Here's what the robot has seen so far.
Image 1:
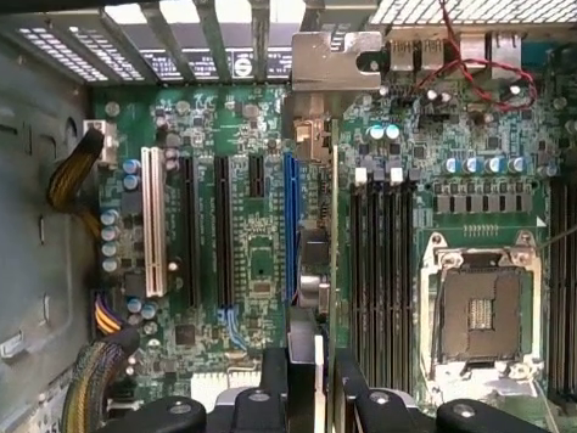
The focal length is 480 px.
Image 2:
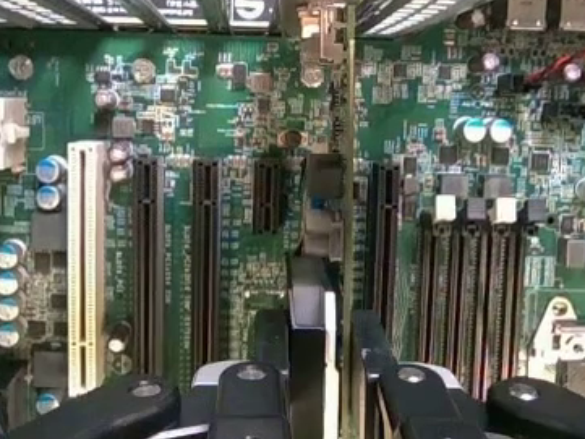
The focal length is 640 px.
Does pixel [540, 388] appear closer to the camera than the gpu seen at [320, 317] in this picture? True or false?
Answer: True.
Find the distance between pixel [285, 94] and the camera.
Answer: 8.7 inches.
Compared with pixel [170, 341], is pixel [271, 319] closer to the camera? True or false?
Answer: True.
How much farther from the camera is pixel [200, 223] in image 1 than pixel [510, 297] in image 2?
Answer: 2.1 inches.
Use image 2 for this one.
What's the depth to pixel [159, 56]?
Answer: 8.5 inches.
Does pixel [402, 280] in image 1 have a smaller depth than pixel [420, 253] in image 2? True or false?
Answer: False.
